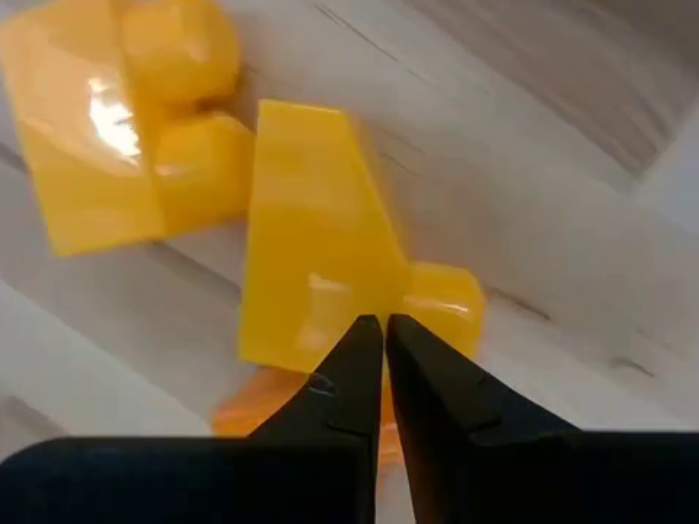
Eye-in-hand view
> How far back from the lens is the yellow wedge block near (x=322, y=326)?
Close to 11.4 centimetres.
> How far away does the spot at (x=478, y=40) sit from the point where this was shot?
11.8 centimetres or so.
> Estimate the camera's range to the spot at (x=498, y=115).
12.1 centimetres, roughly.
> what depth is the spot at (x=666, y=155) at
Roughly 11.3 centimetres from the viewpoint.
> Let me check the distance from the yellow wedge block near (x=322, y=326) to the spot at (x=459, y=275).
About 3.5 centimetres, straight-line.
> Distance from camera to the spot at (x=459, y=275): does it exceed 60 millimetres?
yes
